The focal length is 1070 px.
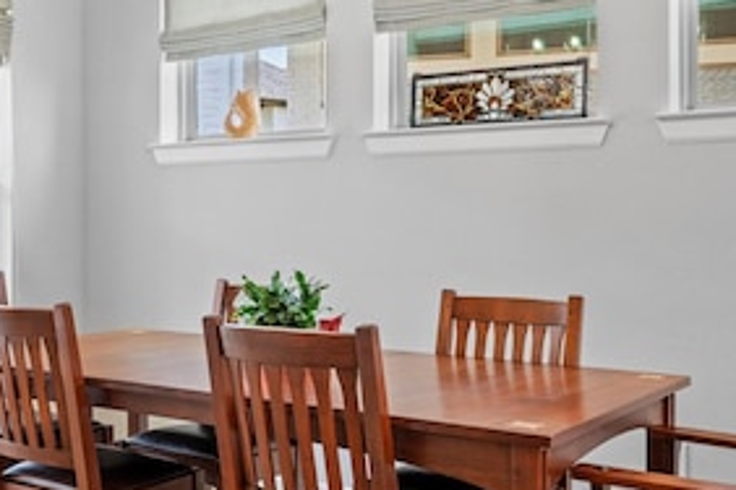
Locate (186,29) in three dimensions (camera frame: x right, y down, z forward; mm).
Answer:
(-833, -992, 4835)

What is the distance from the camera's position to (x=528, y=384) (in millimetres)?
2823

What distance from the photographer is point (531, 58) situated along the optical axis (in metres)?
4.13

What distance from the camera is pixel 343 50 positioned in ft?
14.6

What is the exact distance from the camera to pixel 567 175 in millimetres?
3992

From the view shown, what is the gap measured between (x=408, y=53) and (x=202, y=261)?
4.31ft

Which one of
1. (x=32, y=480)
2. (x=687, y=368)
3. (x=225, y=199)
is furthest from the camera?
(x=225, y=199)

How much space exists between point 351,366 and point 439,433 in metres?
0.24

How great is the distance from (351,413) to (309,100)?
256 cm

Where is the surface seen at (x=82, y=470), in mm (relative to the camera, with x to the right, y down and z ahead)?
(-743, 591, 2722)

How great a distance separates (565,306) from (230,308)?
1.21 metres

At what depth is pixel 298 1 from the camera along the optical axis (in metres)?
4.54

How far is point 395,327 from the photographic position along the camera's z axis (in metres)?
4.33

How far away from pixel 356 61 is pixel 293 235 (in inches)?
30.5

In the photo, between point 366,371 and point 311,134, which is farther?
point 311,134

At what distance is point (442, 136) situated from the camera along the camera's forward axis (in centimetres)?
420

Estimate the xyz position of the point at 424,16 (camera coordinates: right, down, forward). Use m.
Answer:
(0.21, -0.89, 4.24)

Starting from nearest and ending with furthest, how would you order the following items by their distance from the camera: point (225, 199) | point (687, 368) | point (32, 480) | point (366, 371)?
1. point (366, 371)
2. point (32, 480)
3. point (687, 368)
4. point (225, 199)

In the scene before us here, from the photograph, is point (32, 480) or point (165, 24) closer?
point (32, 480)

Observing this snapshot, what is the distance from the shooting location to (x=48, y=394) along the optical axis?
277 cm

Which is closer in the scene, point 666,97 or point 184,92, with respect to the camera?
point 666,97

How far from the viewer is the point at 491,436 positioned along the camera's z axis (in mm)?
2231

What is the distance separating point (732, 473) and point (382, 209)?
5.08ft
